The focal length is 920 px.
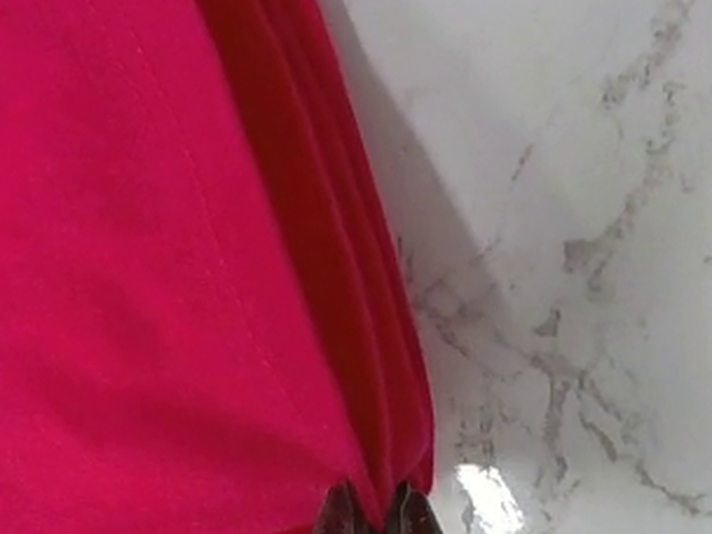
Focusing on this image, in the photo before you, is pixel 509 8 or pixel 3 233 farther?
pixel 3 233

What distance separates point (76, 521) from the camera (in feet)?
0.598

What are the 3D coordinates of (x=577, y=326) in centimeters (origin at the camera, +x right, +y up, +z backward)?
(3.5, -0.9, -14.3)

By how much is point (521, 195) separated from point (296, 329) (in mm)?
43

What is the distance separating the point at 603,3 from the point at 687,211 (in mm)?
31

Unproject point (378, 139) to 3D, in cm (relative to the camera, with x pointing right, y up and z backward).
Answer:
(0.4, 1.9, -14.5)

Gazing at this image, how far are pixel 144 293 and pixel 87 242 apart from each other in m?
0.013

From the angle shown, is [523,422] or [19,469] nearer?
[523,422]

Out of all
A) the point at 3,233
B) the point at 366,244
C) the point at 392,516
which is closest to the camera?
the point at 392,516

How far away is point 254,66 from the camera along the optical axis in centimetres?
14.3

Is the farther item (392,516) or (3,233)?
(3,233)

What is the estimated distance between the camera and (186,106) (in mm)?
150

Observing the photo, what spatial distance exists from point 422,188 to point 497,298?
0.021 meters

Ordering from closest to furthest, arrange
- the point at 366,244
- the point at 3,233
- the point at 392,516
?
the point at 392,516 → the point at 366,244 → the point at 3,233

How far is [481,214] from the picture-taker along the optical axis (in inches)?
5.63

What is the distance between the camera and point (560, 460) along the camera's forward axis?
15.0cm

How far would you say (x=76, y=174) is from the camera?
161 millimetres

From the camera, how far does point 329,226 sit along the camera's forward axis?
0.475 ft

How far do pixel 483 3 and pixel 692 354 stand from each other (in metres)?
0.061

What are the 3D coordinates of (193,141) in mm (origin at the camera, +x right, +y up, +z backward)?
(-26, 20, -151)

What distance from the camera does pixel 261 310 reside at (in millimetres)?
155

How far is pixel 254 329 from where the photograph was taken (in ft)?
0.515

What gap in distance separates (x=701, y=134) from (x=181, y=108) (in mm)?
79
